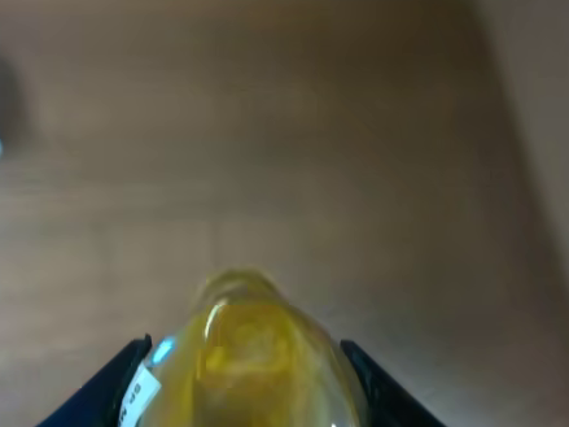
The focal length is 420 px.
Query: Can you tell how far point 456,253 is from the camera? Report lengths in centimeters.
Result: 54.5
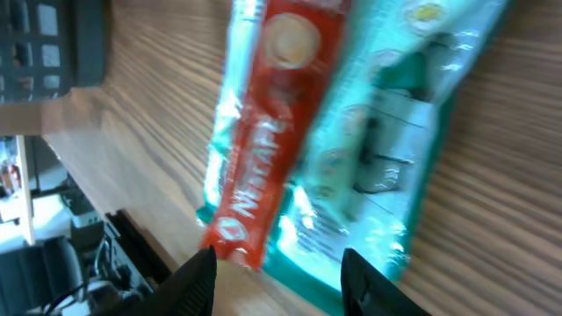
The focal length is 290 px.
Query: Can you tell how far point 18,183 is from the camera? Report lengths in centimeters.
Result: 150.9
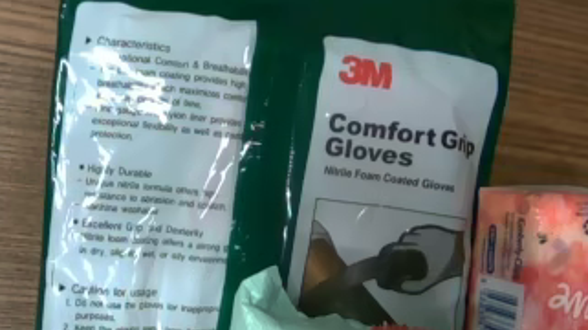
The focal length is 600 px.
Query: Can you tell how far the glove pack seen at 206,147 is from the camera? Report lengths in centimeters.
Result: 16.6
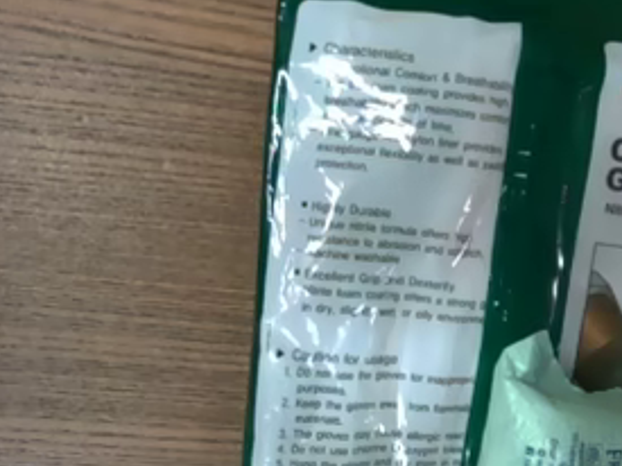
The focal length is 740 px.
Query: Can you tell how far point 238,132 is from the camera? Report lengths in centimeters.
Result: 18.0
